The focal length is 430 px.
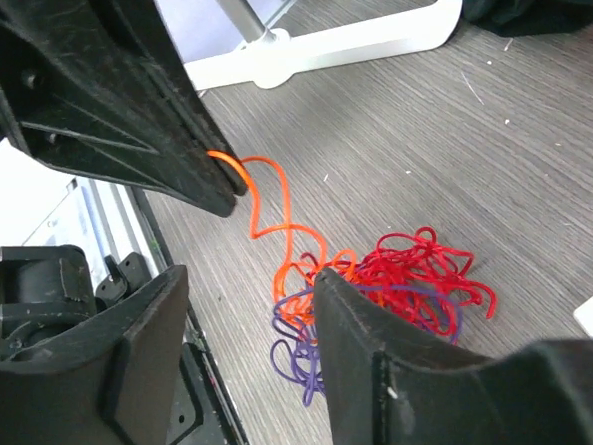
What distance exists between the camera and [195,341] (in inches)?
14.81

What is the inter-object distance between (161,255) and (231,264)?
0.10m

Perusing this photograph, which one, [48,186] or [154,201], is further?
[48,186]

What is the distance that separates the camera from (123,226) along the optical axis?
1.603 feet

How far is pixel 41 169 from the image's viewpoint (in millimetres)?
558

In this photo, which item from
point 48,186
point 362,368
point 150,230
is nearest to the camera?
point 362,368

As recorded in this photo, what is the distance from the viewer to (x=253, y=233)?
38.3cm

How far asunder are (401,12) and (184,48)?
0.28m

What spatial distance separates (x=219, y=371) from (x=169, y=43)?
283 mm

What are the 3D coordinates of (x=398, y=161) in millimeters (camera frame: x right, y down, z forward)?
(78, -47, 344)

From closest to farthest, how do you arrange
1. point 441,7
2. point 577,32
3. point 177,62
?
point 177,62 < point 577,32 < point 441,7

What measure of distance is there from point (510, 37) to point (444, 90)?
0.191 ft

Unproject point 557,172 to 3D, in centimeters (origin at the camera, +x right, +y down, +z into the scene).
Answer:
(16.2, -3.1, 28.4)

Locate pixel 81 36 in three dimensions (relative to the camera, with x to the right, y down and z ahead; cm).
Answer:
(-5.7, -4.9, 10.9)

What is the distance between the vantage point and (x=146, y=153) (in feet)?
0.49

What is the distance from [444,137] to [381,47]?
106 mm

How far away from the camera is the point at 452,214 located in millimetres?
306

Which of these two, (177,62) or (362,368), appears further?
(177,62)

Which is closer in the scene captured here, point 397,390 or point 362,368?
point 397,390

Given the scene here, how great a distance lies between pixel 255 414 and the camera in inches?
12.59

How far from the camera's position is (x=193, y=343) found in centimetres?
37.6

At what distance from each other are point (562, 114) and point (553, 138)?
0.02 meters

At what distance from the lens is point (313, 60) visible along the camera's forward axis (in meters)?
0.42
